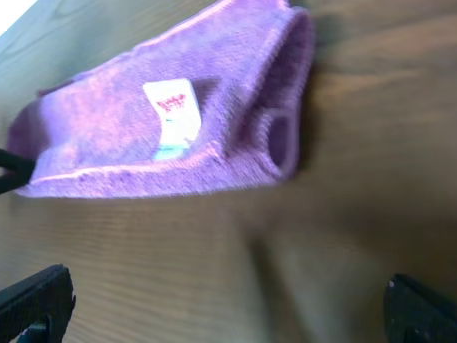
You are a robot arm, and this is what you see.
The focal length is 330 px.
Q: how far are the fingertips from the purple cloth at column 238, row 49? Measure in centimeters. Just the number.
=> 10.3
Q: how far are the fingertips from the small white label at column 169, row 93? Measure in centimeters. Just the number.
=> 8.8
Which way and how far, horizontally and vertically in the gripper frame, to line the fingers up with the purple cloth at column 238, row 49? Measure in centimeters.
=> right: 0.4, up: 6.3
